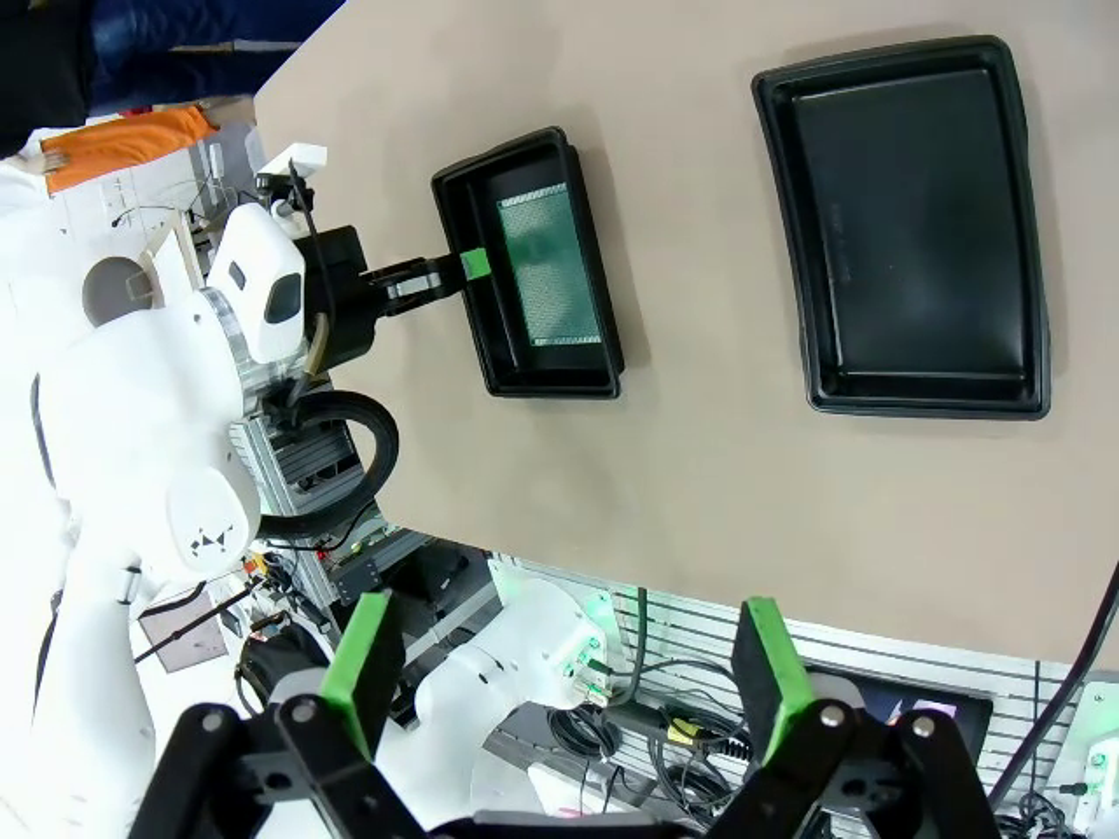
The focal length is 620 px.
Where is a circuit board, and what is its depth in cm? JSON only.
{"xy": [551, 263], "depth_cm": 45.8}
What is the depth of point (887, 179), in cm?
28.1
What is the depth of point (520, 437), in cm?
56.8
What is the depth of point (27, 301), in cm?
216.2
